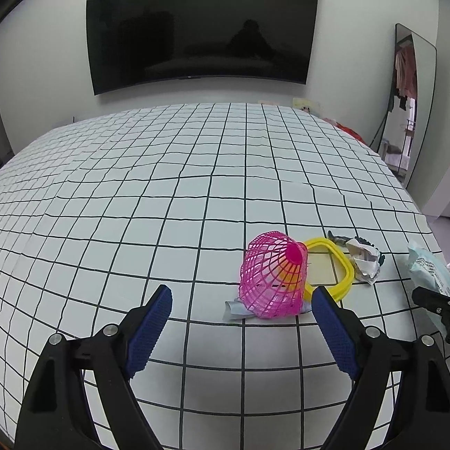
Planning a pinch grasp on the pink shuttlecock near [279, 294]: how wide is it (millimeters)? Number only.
44
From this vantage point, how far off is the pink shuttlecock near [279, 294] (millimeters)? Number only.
140
